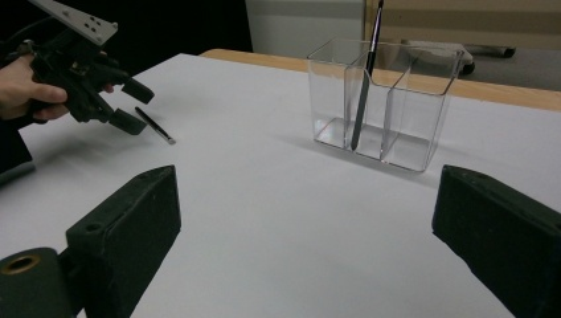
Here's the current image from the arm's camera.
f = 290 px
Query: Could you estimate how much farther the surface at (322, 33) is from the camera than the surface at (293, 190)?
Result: About 1258 millimeters
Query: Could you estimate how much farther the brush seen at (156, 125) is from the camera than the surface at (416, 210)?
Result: About 171 millimeters
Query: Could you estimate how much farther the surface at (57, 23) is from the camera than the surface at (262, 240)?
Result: About 80 millimeters
